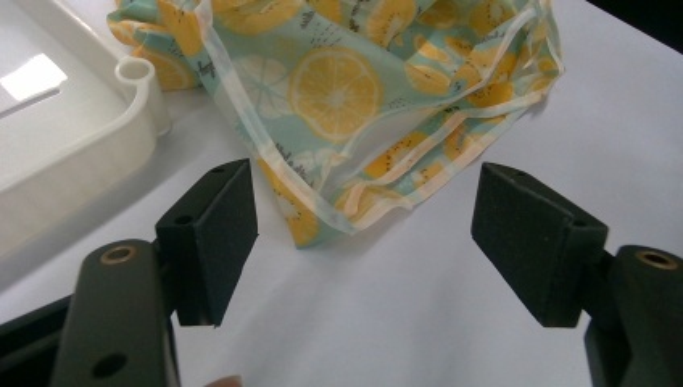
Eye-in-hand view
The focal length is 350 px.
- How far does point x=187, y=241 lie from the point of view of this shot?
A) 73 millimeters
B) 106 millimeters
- A
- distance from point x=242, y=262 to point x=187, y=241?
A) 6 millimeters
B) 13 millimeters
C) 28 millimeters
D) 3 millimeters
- C
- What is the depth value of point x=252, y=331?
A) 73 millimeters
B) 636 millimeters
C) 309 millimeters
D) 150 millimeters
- D
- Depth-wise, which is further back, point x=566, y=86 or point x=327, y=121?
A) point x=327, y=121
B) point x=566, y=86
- B
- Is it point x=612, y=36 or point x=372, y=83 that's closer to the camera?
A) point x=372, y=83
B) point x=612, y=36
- A
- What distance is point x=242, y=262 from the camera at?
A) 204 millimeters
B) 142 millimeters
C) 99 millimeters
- C
